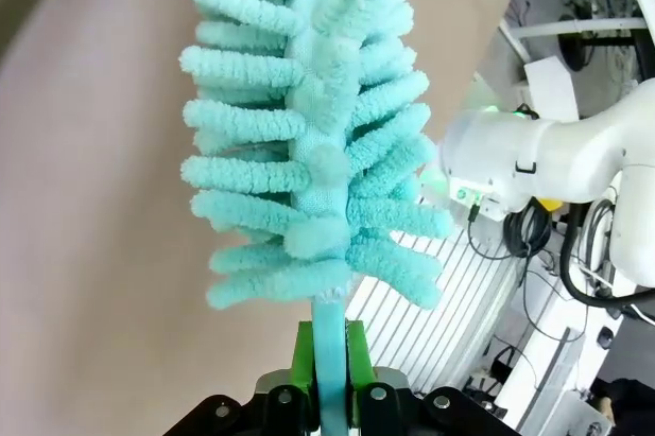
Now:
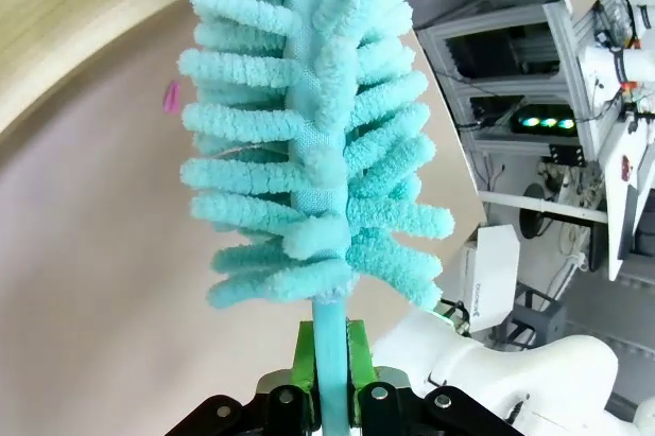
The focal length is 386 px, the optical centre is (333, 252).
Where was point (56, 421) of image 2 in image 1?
[115, 292]
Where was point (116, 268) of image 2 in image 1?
[138, 92]
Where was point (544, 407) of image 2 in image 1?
[644, 156]
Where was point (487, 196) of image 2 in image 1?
[522, 31]
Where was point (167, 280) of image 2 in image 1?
[195, 88]
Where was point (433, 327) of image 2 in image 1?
[503, 119]
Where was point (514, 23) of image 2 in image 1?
out of view
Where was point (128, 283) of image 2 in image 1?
[155, 103]
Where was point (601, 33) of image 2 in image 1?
out of view
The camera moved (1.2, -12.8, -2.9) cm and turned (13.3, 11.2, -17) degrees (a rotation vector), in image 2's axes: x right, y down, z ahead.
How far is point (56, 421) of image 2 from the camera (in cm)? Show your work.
Match in image 1: (115, 292)
Lens distortion: too large to triangulate
Depth by eye ~ 27.0 cm
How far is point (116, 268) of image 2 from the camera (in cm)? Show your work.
Match in image 1: (138, 92)
Lens distortion: too large to triangulate
Depth by eye ~ 28.5 cm
